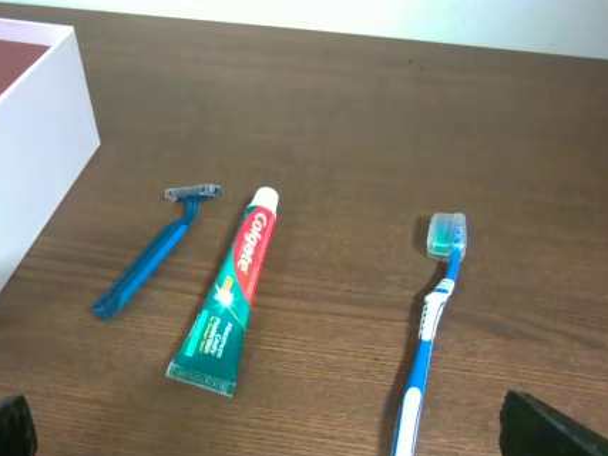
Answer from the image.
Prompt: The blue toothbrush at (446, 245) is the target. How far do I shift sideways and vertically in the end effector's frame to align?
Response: 0.123m to the right, 0.050m down

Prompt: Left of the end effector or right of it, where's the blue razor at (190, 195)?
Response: left

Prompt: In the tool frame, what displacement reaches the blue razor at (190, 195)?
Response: 0.050m to the left, 0.031m down, 0.248m forward

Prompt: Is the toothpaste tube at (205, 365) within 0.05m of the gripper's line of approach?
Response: no

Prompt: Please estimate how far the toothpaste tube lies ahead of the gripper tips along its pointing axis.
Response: roughly 0.119m

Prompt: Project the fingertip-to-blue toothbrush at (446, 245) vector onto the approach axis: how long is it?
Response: roughly 0.205m

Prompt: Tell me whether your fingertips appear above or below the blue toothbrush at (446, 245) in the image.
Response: below

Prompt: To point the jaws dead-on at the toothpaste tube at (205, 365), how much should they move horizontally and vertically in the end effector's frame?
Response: 0.027m to the left, 0.080m down

